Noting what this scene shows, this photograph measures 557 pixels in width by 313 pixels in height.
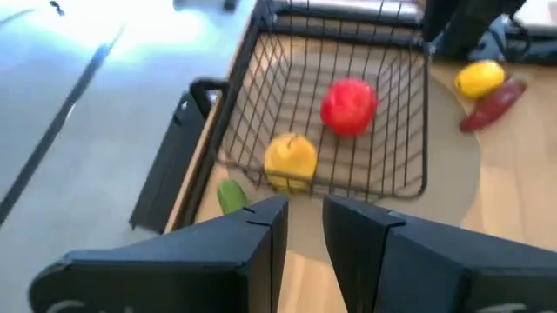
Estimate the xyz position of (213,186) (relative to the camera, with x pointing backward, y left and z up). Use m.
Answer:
(-0.421, 0.100, -0.040)

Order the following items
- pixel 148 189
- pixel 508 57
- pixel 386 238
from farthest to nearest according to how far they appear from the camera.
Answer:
pixel 148 189 > pixel 508 57 > pixel 386 238

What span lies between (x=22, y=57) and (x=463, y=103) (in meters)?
2.39

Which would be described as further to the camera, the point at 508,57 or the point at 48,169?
the point at 48,169

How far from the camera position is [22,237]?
122.6 centimetres

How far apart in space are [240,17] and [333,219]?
196.3cm

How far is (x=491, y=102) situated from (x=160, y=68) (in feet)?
5.46

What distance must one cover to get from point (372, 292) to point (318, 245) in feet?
1.03

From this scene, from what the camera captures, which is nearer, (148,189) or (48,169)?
(148,189)

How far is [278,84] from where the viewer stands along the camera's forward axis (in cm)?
49.3

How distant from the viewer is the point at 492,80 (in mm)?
413

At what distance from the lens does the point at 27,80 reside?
166.8 centimetres

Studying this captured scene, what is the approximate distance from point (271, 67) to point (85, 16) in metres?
2.10

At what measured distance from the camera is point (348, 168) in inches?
16.59

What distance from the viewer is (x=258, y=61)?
1.688 ft

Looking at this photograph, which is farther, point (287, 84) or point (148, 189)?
point (148, 189)

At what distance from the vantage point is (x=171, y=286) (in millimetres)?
37

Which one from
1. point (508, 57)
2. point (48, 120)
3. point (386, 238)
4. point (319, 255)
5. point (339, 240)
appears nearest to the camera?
point (386, 238)

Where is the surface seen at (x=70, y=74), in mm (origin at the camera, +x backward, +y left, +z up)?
(-1671, 1258, 514)

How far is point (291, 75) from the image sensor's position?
1.639ft

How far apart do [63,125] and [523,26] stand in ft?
6.18

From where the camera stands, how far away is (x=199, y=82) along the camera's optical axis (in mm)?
460

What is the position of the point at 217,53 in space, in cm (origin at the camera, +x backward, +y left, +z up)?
(-166.5, 37.6, 63.1)
